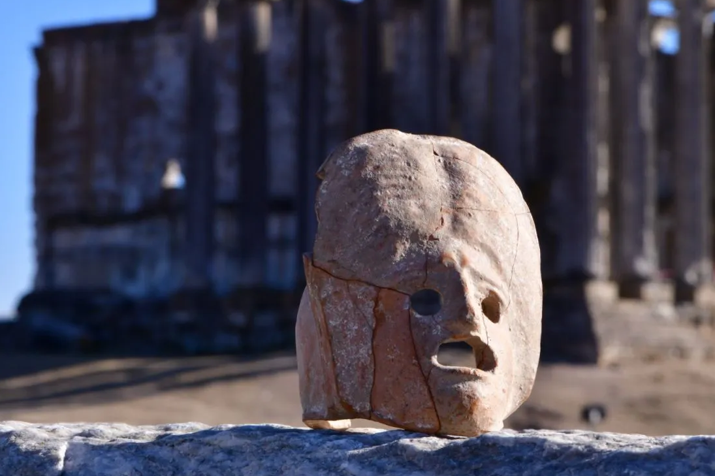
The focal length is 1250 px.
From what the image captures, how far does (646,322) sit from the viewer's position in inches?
753

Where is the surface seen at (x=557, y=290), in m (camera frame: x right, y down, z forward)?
(3.12, 0.83, 19.55)

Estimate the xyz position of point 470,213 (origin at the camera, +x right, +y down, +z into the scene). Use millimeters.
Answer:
(456, -97, 5046)

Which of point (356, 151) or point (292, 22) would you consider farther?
point (292, 22)

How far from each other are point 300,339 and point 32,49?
87.8 ft

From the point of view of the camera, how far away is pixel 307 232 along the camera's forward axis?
75.0ft

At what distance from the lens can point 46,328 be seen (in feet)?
75.4

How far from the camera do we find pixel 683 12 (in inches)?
868

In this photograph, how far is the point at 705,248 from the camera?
2166cm

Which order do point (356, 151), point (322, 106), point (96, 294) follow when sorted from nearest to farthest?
point (356, 151)
point (322, 106)
point (96, 294)

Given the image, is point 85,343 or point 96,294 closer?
point 85,343

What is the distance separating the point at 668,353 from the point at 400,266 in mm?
14276

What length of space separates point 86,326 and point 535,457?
20.7 metres

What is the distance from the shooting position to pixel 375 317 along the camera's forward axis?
16.3 feet

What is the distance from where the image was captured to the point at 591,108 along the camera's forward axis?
20073mm

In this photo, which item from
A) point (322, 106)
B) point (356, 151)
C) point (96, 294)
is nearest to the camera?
point (356, 151)

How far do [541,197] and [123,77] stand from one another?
11.8 metres

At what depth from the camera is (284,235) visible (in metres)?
26.9

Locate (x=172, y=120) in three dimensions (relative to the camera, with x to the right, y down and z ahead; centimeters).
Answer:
(-439, -278, 2960)

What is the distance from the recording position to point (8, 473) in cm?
461

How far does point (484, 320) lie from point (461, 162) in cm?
66

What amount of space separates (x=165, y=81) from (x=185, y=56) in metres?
0.83

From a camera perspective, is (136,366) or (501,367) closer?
(501,367)
